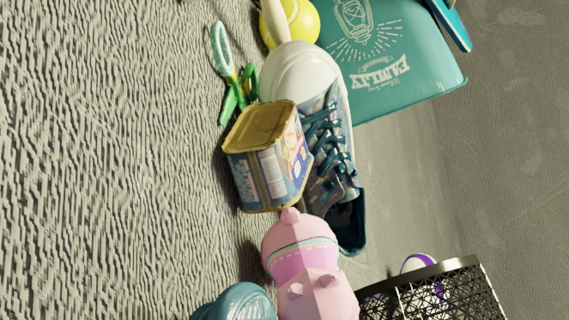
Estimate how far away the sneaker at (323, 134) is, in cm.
75.3
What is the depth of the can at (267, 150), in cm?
66.3
